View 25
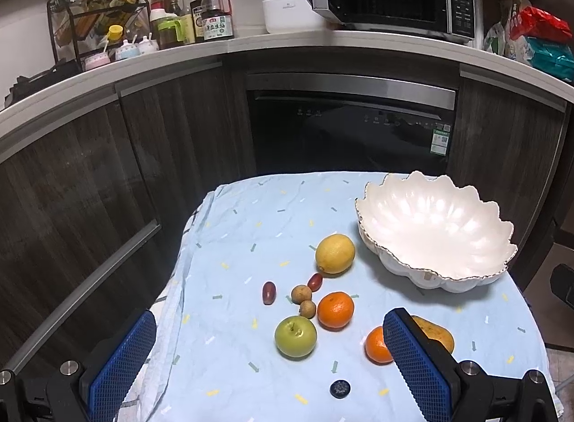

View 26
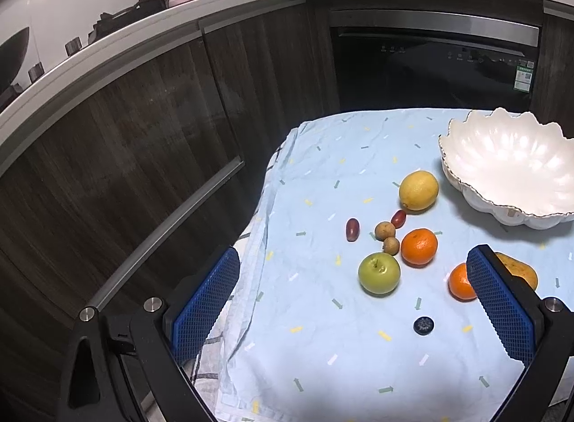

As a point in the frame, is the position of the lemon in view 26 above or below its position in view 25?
Above
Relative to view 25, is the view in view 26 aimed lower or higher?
Lower
